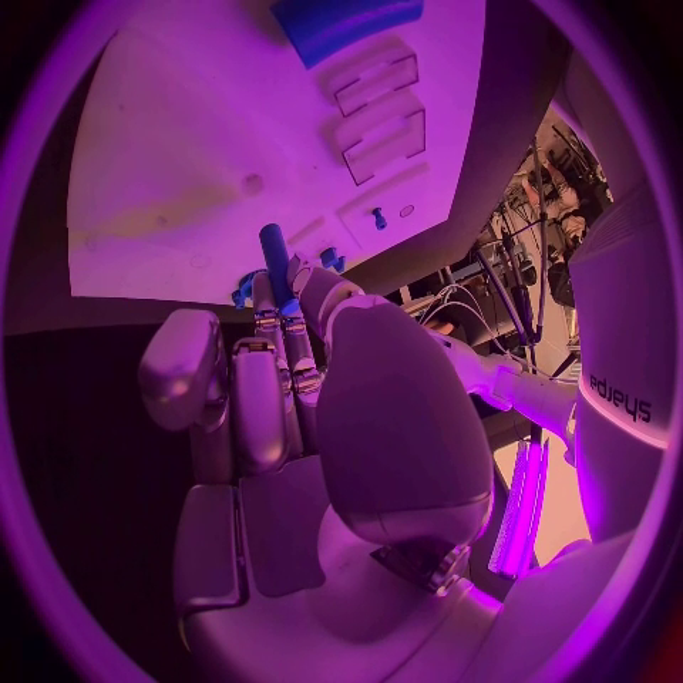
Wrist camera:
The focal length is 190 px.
the spot at pixel (346, 221) observed depth = 220mm
lens-to-spot at pixel (211, 272) distance = 209mm
how much farther the spot at pixel (188, 282) is than the spot at pixel (205, 171) = 104mm
the spot at pixel (369, 148) depth from viewpoint = 117mm
the spot at pixel (218, 222) depth estimate = 147mm
depth of the spot at pixel (278, 172) = 130mm
Distance (the spot at pixel (346, 221), the spot at pixel (369, 148)) = 103mm
